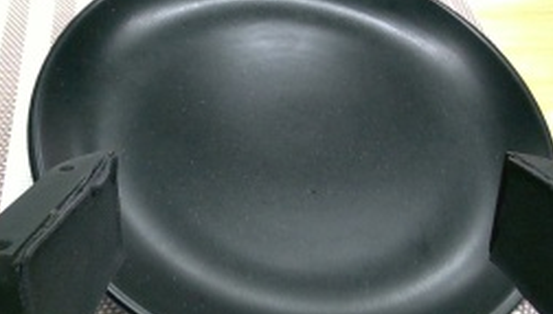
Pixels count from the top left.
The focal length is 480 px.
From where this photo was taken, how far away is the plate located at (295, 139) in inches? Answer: 8.4
